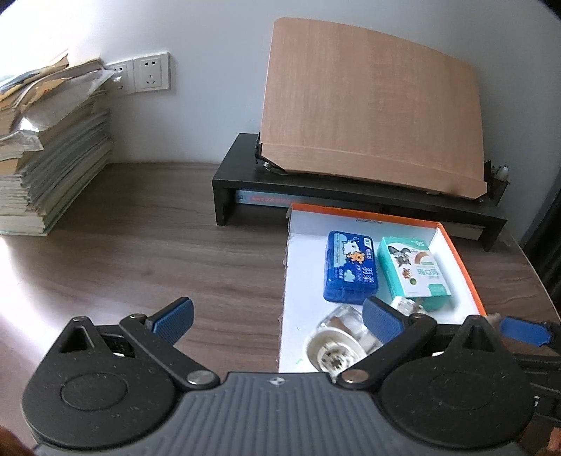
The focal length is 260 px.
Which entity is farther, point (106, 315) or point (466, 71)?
point (466, 71)

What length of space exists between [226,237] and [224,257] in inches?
1.49

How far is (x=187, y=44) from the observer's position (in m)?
0.377

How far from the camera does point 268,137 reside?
34.7 cm

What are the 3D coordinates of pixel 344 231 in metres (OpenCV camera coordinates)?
(0.089, -0.012, 0.354)

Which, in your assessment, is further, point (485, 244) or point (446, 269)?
point (485, 244)

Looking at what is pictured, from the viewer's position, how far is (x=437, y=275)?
0.926 ft

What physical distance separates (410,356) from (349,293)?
20.4cm

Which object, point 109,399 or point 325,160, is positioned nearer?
point 109,399

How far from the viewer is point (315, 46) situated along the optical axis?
0.326 meters

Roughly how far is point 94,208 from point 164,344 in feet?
1.460

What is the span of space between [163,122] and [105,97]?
0.169 meters

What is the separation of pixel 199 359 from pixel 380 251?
0.840 ft

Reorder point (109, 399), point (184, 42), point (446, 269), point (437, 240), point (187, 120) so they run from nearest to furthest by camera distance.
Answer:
point (109, 399), point (446, 269), point (437, 240), point (184, 42), point (187, 120)

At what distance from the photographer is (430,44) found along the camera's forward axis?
33.7 cm

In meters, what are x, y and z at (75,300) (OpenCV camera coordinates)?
(-0.257, 0.076, 0.250)

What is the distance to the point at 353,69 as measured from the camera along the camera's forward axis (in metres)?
0.330

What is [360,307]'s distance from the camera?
281 mm

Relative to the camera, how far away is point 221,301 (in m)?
0.280

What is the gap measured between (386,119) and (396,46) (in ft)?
0.494

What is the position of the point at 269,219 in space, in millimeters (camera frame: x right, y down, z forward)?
(-16, -31, 394)

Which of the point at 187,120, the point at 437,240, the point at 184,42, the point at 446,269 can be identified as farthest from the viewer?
the point at 187,120

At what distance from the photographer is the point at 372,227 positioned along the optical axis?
1.144ft
